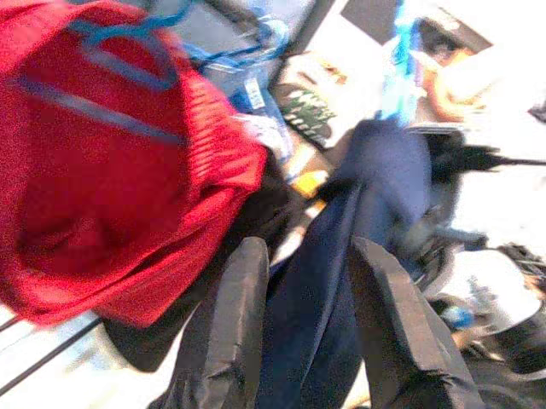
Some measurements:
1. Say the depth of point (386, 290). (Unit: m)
0.075 m
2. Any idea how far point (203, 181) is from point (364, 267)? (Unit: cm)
27.9 cm
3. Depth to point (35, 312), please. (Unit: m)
0.357 m
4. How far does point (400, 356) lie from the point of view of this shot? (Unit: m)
0.065 m
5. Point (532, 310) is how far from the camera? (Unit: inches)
11.9 in
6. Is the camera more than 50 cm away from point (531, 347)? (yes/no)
No
